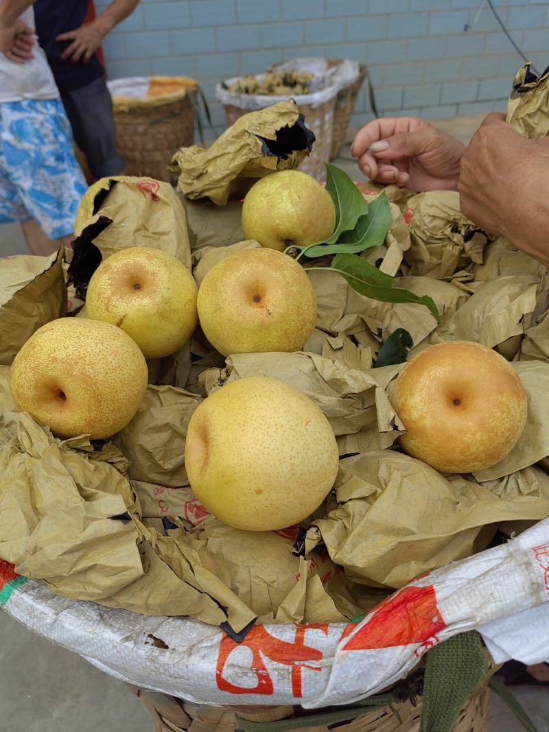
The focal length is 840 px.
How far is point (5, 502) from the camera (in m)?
0.494
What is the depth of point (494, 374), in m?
0.523
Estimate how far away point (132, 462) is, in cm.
56.1
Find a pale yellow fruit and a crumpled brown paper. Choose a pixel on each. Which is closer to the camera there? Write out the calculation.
Pale yellow fruit: pixel (260, 454), depth ≈ 48.4 cm
Crumpled brown paper: pixel (327, 391), depth ≈ 54.9 cm
Depths: 48.4 < 54.9
Closer to the camera: pale yellow fruit
